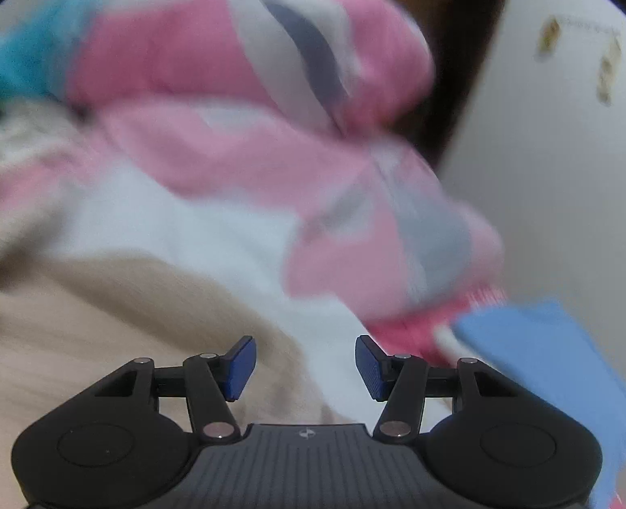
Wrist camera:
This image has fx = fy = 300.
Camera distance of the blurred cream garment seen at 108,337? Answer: Close to 19.6 cm.
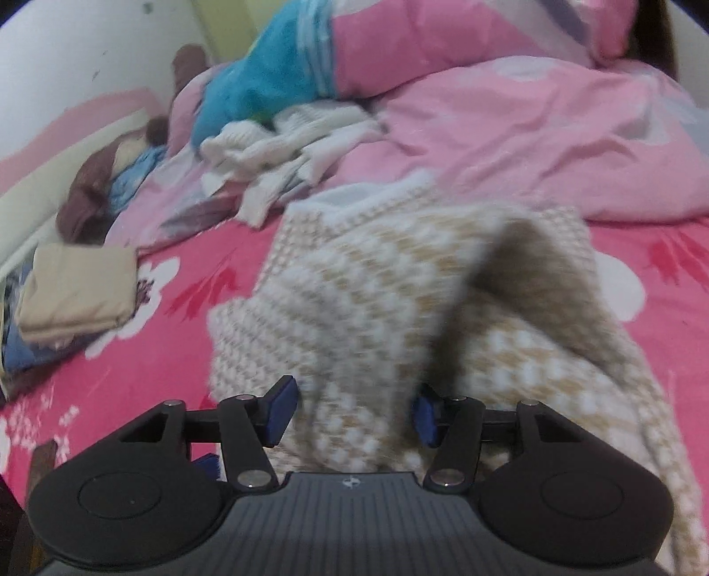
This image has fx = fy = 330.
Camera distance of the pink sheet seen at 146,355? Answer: Close to 34.7 cm.
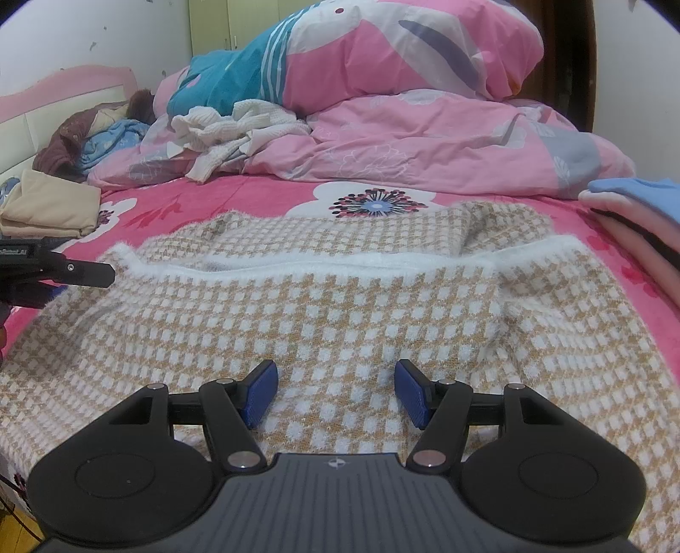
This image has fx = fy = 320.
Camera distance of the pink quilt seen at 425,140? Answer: Close to 50.6 cm.
